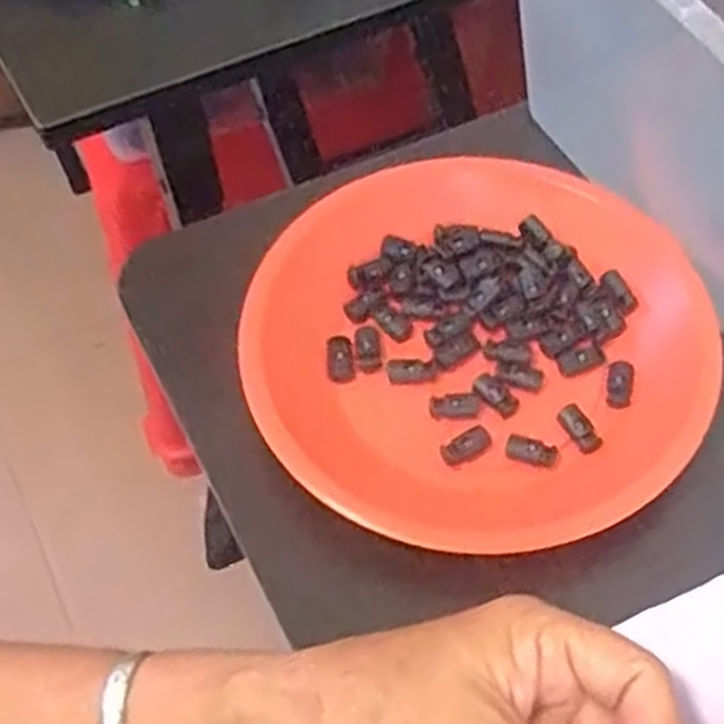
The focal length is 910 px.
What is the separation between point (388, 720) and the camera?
0.259m

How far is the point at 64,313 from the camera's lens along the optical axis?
137.0 cm

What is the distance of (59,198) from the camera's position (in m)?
1.472

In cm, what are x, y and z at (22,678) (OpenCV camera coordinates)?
(-11.6, 11.0, 32.6)

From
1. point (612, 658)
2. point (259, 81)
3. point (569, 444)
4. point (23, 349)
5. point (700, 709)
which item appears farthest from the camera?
point (23, 349)

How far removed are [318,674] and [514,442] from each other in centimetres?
13.4

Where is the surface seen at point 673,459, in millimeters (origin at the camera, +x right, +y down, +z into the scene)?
(120, 37, 338)

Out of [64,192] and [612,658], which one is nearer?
[612,658]

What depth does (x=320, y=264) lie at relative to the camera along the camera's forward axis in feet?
1.363

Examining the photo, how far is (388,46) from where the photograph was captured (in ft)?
2.173

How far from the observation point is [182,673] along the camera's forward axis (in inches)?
11.94

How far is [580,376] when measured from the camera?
1.275 feet

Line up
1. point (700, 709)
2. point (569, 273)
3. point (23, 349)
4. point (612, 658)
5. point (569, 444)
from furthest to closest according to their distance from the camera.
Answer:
1. point (23, 349)
2. point (569, 273)
3. point (569, 444)
4. point (700, 709)
5. point (612, 658)

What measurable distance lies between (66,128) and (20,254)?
3.246 feet

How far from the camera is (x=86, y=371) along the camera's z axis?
1326mm

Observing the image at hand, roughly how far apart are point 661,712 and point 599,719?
0.069 feet

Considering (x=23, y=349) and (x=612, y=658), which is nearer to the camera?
(x=612, y=658)

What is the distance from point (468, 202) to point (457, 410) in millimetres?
108

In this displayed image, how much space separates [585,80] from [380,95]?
0.850ft

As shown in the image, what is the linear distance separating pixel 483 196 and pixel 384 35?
27.2 centimetres

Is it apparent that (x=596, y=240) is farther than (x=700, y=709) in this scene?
Yes

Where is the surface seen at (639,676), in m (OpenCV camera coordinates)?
(0.084, 0.095, 0.261)

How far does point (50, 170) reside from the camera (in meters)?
1.513
